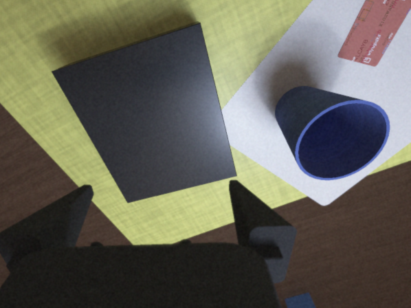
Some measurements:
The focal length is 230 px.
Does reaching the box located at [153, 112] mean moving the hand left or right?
left
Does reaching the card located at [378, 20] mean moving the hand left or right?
right
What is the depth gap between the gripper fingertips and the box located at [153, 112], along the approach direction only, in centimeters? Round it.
12 centimeters
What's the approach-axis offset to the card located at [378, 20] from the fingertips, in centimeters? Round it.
17 centimeters
